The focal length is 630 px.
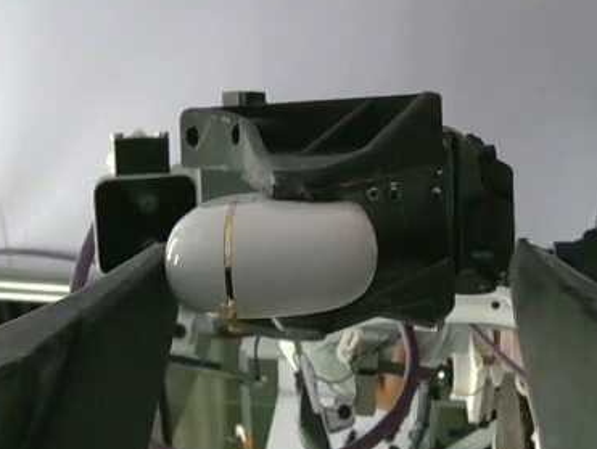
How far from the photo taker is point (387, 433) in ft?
0.880

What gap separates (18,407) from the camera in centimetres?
8.2

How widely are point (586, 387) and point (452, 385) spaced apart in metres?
1.493

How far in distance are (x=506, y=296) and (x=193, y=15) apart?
1.626ft

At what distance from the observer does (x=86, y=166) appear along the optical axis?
87.4 cm

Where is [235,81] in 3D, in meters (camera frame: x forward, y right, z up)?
(0.784, -0.077, 0.178)

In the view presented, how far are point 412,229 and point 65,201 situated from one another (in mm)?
792

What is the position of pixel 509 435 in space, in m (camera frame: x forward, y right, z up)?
(1.841, 0.618, -0.616)

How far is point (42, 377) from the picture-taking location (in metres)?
0.088

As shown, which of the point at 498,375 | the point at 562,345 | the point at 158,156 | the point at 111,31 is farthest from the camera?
the point at 498,375

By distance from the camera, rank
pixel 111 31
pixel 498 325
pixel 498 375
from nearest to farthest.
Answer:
1. pixel 498 325
2. pixel 111 31
3. pixel 498 375

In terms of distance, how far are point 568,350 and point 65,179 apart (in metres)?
0.861

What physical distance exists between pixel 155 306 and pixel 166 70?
0.705m

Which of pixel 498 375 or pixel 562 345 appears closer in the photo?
pixel 562 345

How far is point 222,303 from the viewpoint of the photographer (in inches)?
4.99

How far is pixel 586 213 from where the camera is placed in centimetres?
81.5

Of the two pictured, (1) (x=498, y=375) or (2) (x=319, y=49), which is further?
(1) (x=498, y=375)

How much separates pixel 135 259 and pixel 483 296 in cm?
41.4

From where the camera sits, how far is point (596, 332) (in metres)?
0.098

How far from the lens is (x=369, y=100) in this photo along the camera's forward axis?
7.88 inches

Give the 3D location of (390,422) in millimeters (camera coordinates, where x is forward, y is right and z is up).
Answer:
(272, 39, -83)

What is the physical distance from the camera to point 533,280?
0.433 ft

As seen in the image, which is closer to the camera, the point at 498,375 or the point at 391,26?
the point at 391,26
